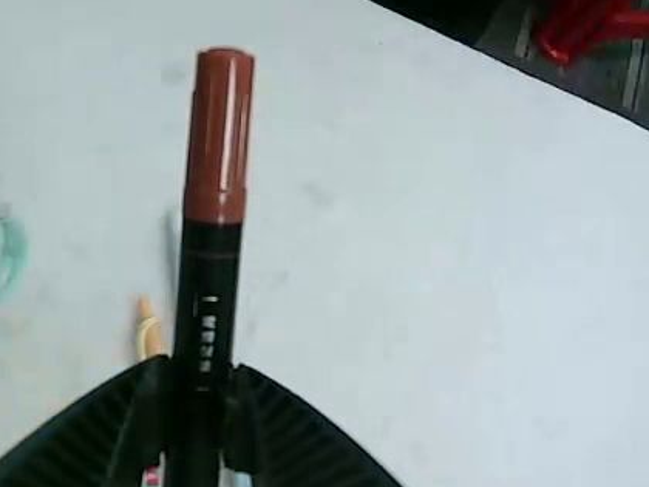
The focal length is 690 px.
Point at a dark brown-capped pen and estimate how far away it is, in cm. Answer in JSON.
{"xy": [215, 197], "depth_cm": 12.7}
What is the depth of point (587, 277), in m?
0.411
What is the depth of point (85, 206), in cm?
36.9
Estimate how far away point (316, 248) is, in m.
0.385
